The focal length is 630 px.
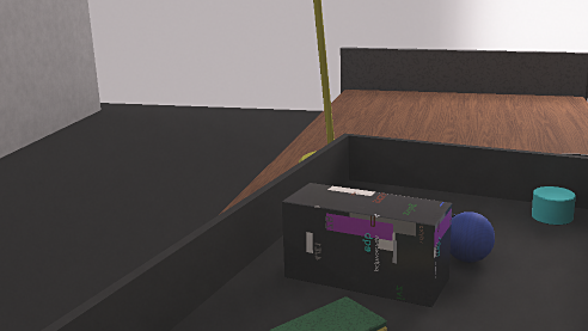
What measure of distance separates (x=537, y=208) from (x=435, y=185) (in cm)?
16.6

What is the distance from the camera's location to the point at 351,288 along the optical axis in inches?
25.63

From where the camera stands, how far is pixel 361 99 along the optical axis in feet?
5.187

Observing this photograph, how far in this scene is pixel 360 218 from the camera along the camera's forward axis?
62.2 centimetres

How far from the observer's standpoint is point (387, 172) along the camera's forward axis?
3.116 feet

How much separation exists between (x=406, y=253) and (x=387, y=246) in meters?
0.020

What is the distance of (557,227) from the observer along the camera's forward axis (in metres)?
0.777

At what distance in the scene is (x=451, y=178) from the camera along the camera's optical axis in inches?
35.71

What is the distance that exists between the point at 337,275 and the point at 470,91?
3.612 ft

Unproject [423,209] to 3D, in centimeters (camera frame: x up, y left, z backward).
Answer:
(-4.4, -13.0, -62.3)

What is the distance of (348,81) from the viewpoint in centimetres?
170.6

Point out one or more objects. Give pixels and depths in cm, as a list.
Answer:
- box (368, 241): 62.5 cm
- ball (471, 237): 66.9 cm

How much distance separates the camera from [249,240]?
0.718 metres

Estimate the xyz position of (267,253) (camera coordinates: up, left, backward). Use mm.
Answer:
(-103, 30, -746)

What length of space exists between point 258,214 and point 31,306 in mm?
1925
